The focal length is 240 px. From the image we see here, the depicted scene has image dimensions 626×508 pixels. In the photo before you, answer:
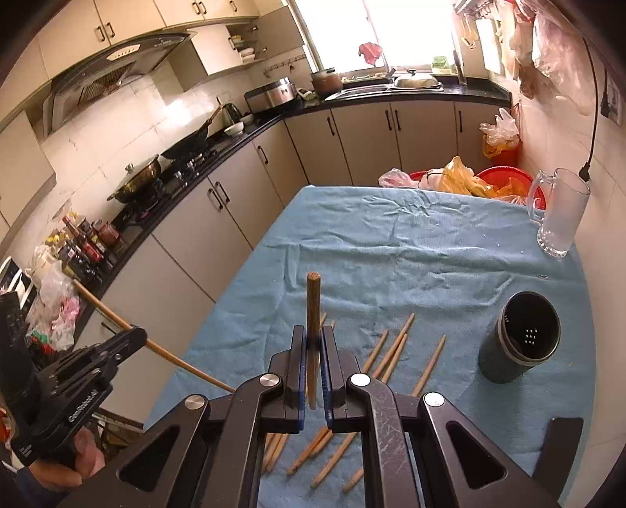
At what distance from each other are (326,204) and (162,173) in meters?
1.095

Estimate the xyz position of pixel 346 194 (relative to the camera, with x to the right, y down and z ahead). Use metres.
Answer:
(0.093, -0.183, 0.553)

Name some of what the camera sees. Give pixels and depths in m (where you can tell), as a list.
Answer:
- blue-clothed table (391, 242): 0.414 m
- glass mug (559, 215)
- dark round holder (520, 344)

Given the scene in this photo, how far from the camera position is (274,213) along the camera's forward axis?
1492 mm

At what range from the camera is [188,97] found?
1217 mm

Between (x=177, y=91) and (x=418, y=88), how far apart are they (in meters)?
1.552

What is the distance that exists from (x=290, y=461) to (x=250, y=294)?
0.298m

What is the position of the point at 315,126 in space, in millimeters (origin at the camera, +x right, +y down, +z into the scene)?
(44, -923, 1341)

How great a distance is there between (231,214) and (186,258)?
0.346 meters

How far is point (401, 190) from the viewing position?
1.641 ft

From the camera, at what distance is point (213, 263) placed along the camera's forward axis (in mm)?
1129

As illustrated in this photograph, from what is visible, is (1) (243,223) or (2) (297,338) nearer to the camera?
(2) (297,338)

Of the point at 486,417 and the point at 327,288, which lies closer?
the point at 486,417

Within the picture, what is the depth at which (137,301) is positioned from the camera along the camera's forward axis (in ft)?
2.578

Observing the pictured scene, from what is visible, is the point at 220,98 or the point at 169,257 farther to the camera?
the point at 220,98

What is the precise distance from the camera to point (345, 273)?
1.326 ft

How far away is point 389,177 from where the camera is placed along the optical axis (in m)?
0.825

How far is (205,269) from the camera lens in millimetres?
1091
